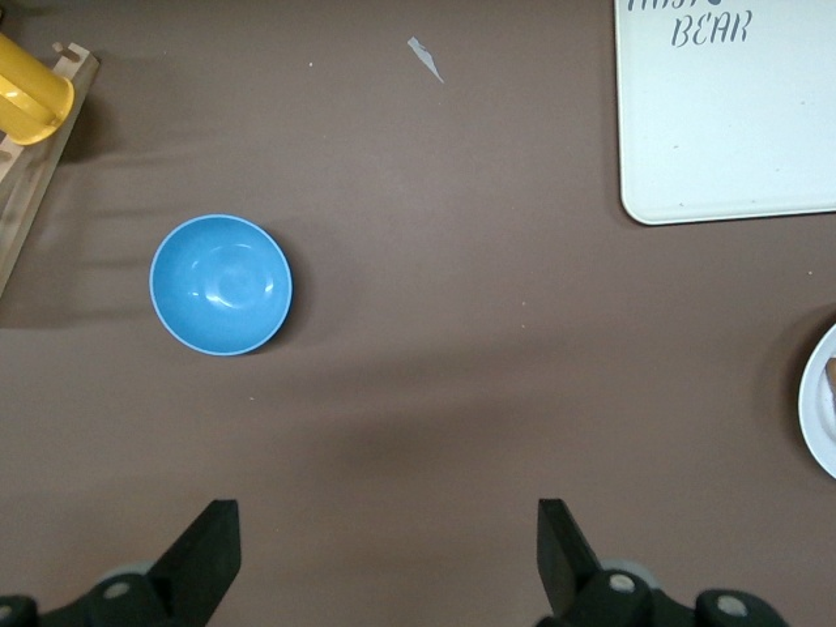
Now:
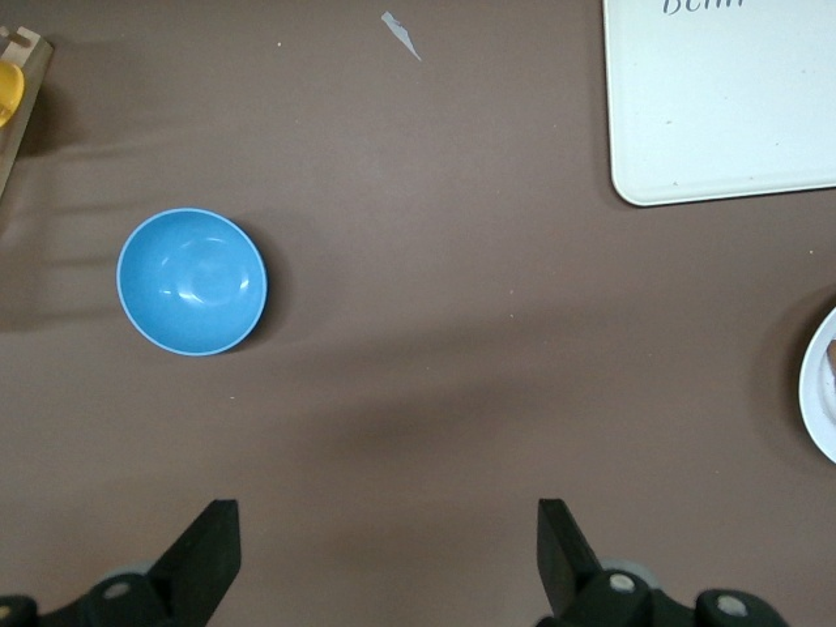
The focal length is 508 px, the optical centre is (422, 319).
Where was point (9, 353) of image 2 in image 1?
[41, 348]
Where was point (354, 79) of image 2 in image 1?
[380, 98]
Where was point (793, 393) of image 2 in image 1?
[793, 410]
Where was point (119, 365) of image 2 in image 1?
[145, 363]
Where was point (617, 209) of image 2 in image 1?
[625, 227]
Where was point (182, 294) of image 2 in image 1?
[209, 297]
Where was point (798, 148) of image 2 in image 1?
[798, 174]
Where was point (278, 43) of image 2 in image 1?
[310, 63]
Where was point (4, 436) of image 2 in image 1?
[31, 429]
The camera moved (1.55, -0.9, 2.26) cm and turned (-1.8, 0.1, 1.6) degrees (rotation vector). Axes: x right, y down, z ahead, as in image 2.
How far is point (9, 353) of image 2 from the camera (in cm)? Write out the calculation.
Same point in image 1: (41, 348)
Lens distortion: small
Without the rotation = (41, 348) rotated by (1.8, -0.1, -1.6) degrees = (41, 343)
Shift in x = 41 − 9 = 32 px
Pixels from centre = 41 − 422 = -381 px
Depth = (focal length × move right − pixels from centre × move ahead) / shift = (508 × 1.55 − (-381) × 2.26) / 32 = (787.4 − (-861.06)) / 32 = 1648.46 / 32 = 51.5 cm
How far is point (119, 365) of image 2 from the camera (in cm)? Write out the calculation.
Same point in image 1: (145, 363)
Lens distortion: small
Without the rotation = (145, 363) rotated by (1.8, -0.1, -1.6) degrees = (146, 355)
Shift in x = 146 − 119 = 27 px
Pixels from centre = 146 − 422 = -276 px
Depth = (focal length × move right − pixels from centre × move ahead) / shift = (508 × 1.55 − (-276) × 2.26) / 27 = (787.4 − (-623.76)) / 27 = 1411.16 / 27 = 52.3 cm
